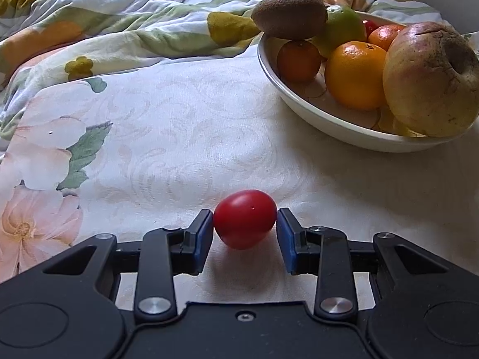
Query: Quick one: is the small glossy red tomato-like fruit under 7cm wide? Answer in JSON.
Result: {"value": true}
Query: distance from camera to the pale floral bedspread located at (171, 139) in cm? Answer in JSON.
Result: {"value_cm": 21.8}
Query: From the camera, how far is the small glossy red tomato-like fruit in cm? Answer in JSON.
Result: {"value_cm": 14.0}
